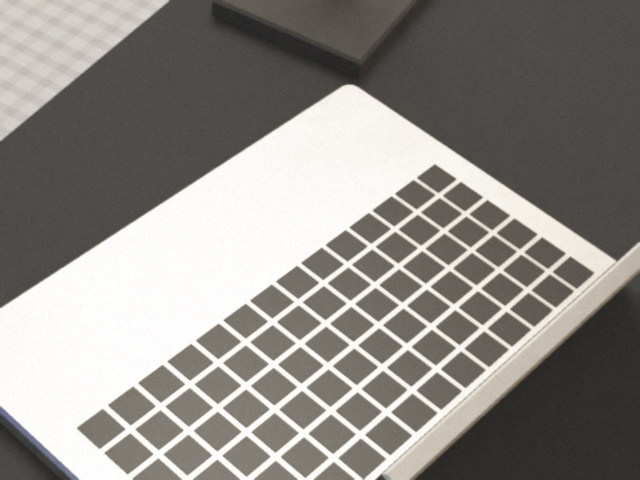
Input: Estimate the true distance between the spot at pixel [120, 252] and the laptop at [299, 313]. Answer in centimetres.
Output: 9.9
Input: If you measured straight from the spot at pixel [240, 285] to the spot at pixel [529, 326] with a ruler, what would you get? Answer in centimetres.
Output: 14.9
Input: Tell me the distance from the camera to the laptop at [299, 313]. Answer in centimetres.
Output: 70.5
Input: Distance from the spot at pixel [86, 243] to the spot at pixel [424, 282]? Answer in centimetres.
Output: 18.0
